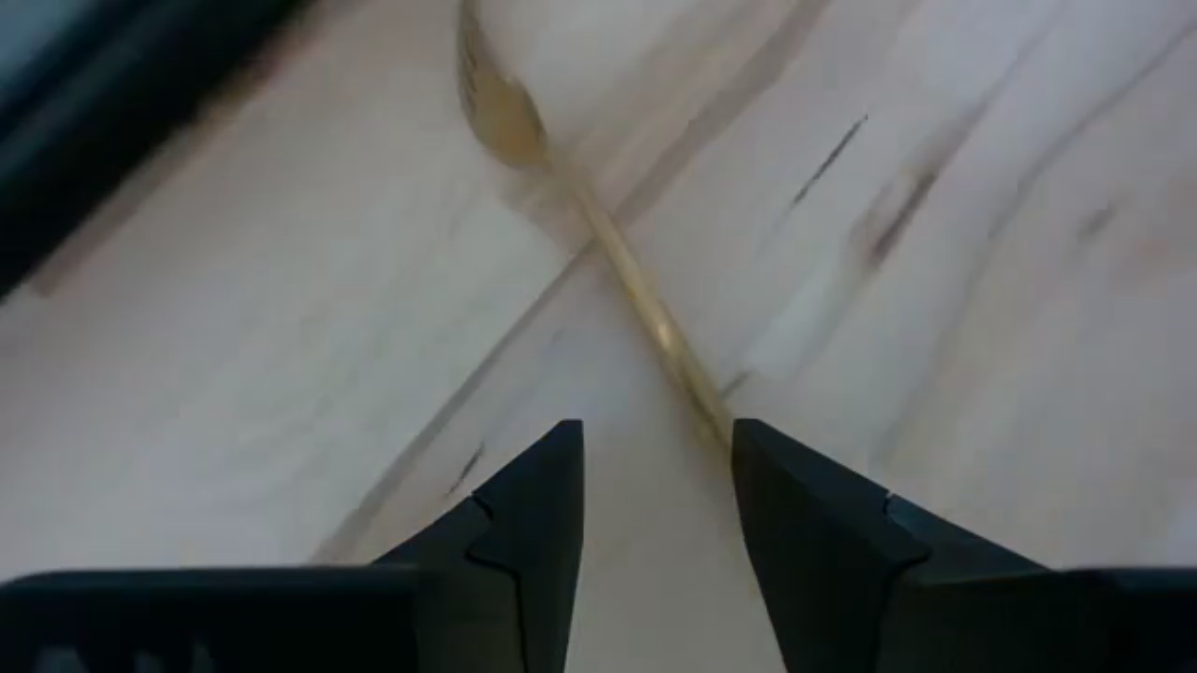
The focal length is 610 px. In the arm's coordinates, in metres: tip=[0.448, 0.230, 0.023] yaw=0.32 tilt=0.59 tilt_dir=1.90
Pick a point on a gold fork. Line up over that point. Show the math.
Gold fork: at (563, 178)
Where the gripper would land: (654, 453)
Error right in the picture ≈ -0.020 m
Error up in the picture ≈ 0.061 m
Picture right, in the arm's axes = (cos(yaw), sin(yaw)) = (cos(0.32), sin(0.32)) = (0.949, 0.315)
Picture up, in the arm's axes = (-sin(yaw), cos(yaw)) = (-0.315, 0.949)
Move = error right × picture right + error up × picture up = -0.020 × (0.949, 0.315) + 0.061 × (-0.315, 0.949) = (-0.038, 0.052) m
Goal = tip + move = (0.448, 0.230) + (-0.038, 0.052) = (0.410, 0.282) m
Length of the move = √((-0.038)² + 0.052²) = 0.064 m
Already lined up (within 0.02 m)? 0.064 ≥ 0.02, so no
